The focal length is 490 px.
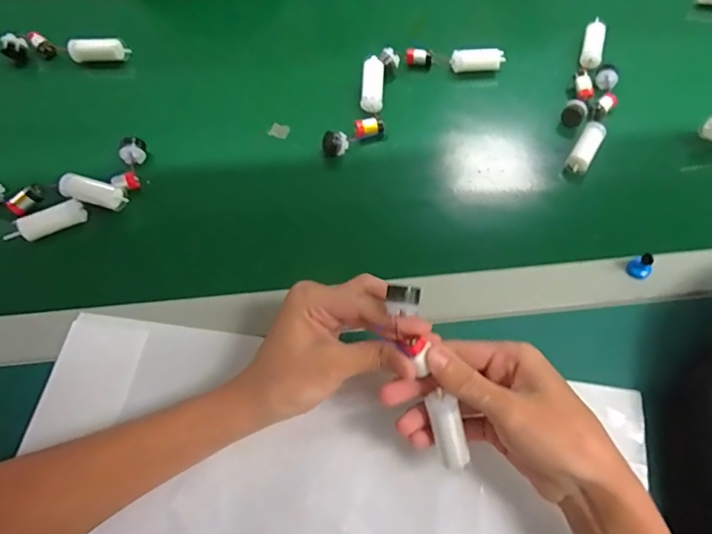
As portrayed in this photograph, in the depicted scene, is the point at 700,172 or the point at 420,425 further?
the point at 700,172

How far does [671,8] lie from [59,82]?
2.355 feet

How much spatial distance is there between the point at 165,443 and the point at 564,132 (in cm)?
45.6

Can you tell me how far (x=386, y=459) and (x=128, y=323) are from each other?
0.760ft

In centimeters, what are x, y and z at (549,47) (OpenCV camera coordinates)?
(22.3, -25.1, 53.8)

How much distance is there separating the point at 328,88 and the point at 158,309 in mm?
369

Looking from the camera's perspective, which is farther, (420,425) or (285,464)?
(285,464)

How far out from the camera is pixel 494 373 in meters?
0.318

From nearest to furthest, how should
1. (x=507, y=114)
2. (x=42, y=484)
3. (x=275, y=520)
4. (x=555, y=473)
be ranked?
1. (x=555, y=473)
2. (x=42, y=484)
3. (x=275, y=520)
4. (x=507, y=114)

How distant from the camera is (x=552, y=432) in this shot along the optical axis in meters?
0.272

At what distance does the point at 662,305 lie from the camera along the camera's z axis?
15.65 inches

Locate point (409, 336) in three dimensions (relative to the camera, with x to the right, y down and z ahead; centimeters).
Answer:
(3.5, 4.3, 31.0)

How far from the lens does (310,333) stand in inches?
12.88

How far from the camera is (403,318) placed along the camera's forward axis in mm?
306

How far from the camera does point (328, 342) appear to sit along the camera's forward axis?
0.327 m

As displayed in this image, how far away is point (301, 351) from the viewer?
32.5 centimetres

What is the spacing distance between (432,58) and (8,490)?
510 millimetres

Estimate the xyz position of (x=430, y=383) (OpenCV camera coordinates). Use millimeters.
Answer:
(50, 75, 318)

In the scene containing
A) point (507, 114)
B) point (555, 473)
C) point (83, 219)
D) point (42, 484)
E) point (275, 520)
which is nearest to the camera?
point (555, 473)

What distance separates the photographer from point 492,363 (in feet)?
1.049

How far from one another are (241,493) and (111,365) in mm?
144

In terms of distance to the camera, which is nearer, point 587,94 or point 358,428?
point 358,428

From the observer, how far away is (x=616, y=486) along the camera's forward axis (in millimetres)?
270
